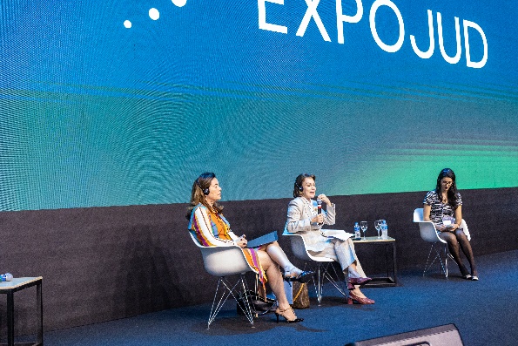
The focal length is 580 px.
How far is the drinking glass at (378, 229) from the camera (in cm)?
610.5
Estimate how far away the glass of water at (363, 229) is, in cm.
602.3
